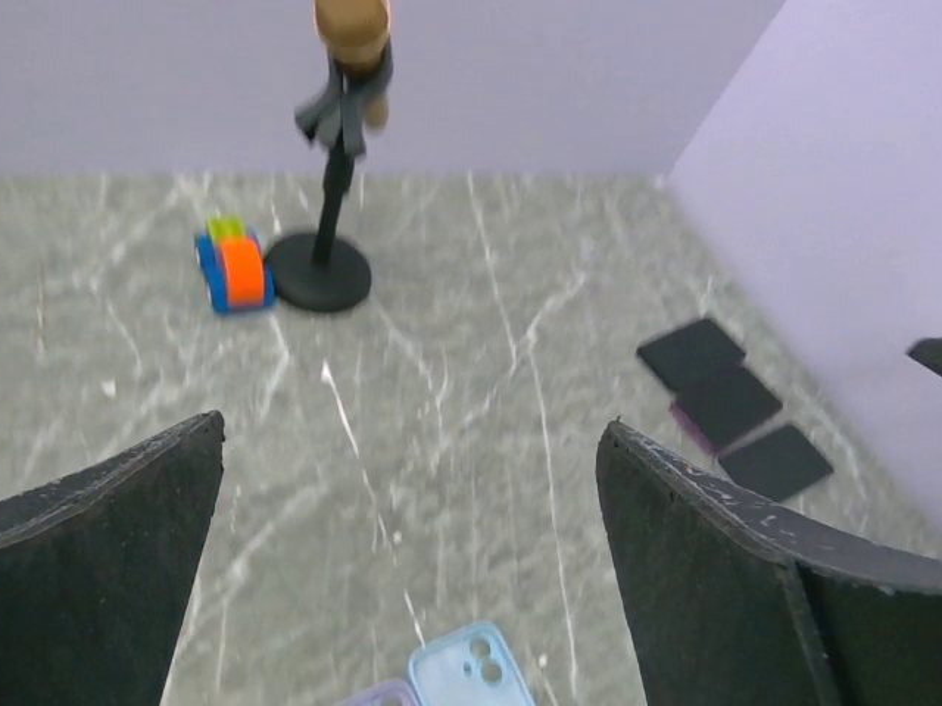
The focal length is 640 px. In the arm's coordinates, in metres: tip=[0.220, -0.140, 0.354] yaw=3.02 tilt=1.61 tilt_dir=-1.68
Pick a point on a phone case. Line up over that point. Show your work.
Phone case: at (465, 672)
Where the gripper would land: below the picture
Offset right in the picture ~ 0.139 m
Offset up in the picture ~ 0.043 m
Picture right, in the arm's axes = (cos(yaw), sin(yaw)) = (cos(3.02), sin(3.02)) = (-0.993, 0.121)
Picture up, in the arm's axes = (-sin(yaw), cos(yaw)) = (-0.121, -0.993)
Move = offset right * picture right + offset up * picture up = 0.139 * (-0.993, 0.121) + 0.043 * (-0.121, -0.993) = (-0.143, -0.026) m
Target = tip + move = (0.220, -0.140) + (-0.143, -0.026) = (0.077, -0.166) m
Distance to move = sqrt((-0.143)**2 + (-0.026)**2) = 0.145 m
Lined up before moving (within 0.02 m)? 0.145 >= 0.02, so no
